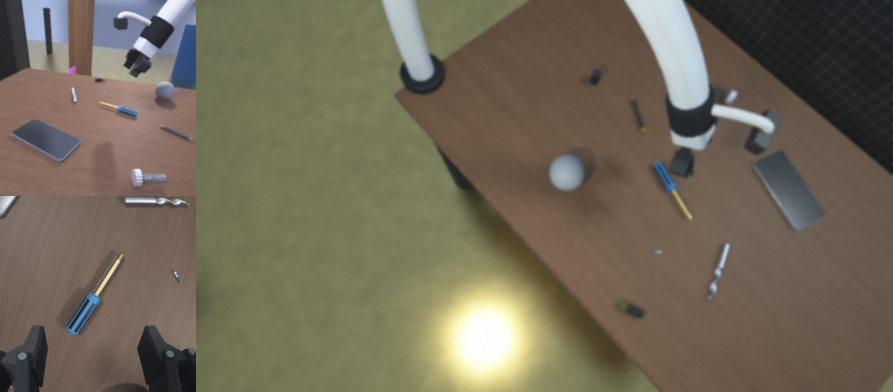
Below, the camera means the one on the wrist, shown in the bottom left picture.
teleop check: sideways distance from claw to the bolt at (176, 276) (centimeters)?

right: 13.6cm

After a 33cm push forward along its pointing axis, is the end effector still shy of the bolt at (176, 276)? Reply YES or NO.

NO

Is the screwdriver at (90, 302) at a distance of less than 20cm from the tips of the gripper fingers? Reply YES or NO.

YES

